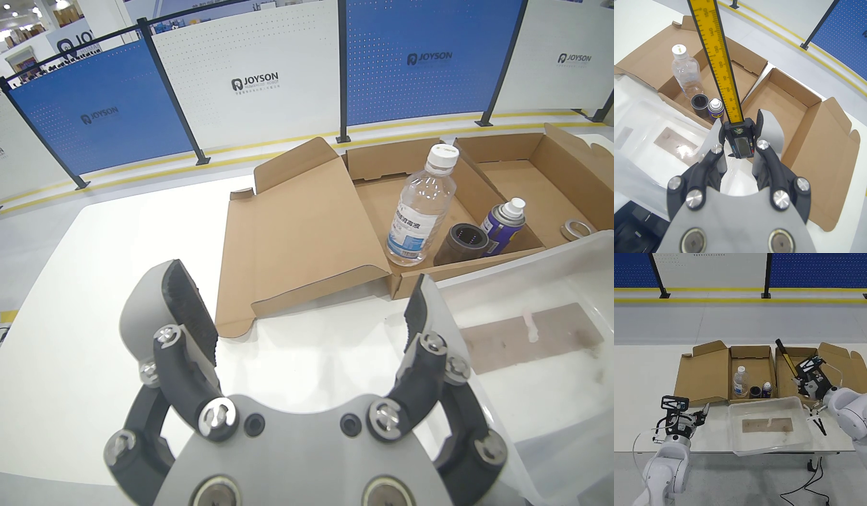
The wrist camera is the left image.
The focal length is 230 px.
Judging by the image, how wide do you think the bottle @ (419, 211) is? (in centimeters)
6 centimeters
How long is the bottle @ (419, 211) physically? (in centimeters)
18 centimeters
So how far away from us is the bottle @ (419, 211) in this picture? (in centimeters)
29 centimeters
Quick one: depth of the spray can @ (503, 221)? (in centimeters)
29 centimeters
